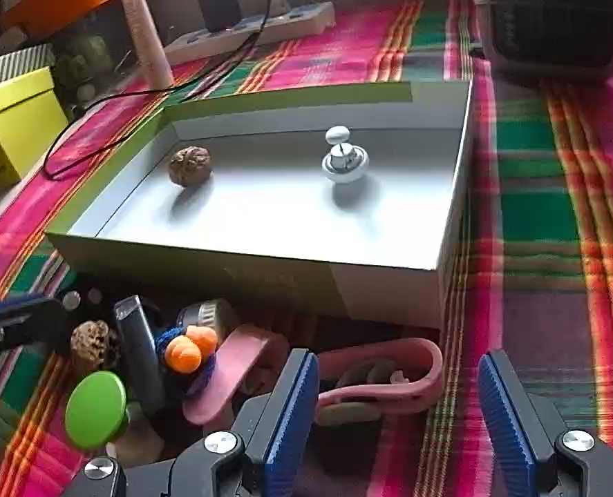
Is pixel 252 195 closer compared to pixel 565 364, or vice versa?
pixel 565 364

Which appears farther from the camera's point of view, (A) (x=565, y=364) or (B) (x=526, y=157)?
(B) (x=526, y=157)

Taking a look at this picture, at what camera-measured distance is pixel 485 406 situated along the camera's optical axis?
9.8 centimetres

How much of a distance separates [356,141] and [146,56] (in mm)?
340

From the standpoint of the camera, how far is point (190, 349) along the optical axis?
0.136 metres

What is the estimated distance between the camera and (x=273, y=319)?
18.5cm

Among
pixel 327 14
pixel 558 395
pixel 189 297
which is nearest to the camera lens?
pixel 558 395

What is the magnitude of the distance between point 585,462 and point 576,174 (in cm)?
17.9

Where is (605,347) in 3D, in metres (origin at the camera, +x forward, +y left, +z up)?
(0.126, -0.109, -0.038)

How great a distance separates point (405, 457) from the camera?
0.416 ft

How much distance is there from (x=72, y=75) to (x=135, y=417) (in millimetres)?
653

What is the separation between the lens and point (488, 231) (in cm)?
18.3

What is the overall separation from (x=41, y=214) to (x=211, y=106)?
0.201m

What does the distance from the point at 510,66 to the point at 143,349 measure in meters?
0.303

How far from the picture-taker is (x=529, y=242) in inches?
6.72

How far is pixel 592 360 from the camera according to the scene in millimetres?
125

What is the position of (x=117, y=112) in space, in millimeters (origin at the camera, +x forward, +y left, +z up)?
(477, 244, 166)

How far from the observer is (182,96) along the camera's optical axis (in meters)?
0.438

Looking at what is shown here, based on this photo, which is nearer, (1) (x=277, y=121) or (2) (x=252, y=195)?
(2) (x=252, y=195)

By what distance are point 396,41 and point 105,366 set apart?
386 mm

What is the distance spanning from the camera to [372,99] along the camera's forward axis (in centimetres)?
25.1

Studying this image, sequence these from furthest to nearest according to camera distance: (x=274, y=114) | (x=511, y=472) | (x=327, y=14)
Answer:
1. (x=327, y=14)
2. (x=274, y=114)
3. (x=511, y=472)

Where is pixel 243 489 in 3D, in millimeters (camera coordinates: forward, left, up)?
(72, 14, -46)
